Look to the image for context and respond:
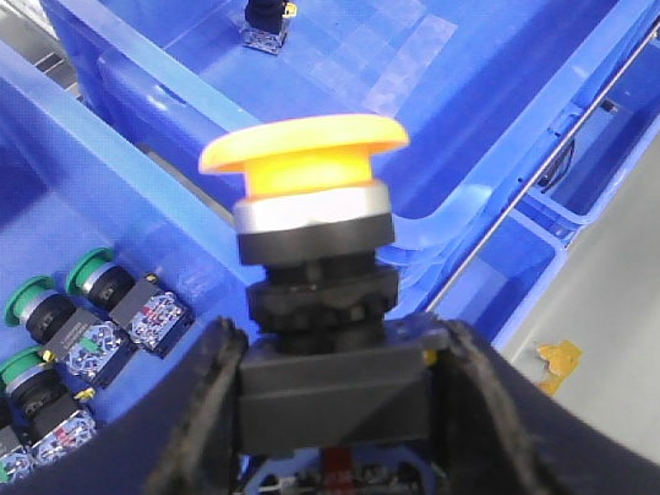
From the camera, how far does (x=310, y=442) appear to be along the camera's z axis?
98 millimetres

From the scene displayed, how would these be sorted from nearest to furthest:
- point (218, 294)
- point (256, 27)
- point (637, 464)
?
1. point (637, 464)
2. point (218, 294)
3. point (256, 27)

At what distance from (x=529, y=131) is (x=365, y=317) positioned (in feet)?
0.734

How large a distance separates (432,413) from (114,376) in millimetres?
331

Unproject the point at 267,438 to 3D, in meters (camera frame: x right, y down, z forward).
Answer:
(-0.010, 0.031, 0.099)

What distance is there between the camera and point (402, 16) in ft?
1.779

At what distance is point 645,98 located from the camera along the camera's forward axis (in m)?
1.101

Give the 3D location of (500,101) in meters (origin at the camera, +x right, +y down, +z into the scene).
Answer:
(0.144, -0.124, 0.505)

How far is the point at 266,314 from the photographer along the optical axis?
104 millimetres

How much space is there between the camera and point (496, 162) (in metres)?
0.288

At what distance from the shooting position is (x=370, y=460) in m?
0.102

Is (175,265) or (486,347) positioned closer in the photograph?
(486,347)

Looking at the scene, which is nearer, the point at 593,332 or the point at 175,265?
the point at 175,265

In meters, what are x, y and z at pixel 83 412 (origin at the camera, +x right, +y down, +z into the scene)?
(-0.143, 0.095, 0.357)

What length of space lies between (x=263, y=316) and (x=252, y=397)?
0.045ft

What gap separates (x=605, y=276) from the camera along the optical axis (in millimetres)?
1211

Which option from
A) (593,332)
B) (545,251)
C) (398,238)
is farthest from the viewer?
(593,332)

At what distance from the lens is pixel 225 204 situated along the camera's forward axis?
428 millimetres

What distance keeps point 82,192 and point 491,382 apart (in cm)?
33.1

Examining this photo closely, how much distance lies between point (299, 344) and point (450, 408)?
2.7cm

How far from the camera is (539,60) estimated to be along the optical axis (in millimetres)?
526

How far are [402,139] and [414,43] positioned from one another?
45.9 cm

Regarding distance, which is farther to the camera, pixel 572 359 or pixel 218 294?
pixel 572 359
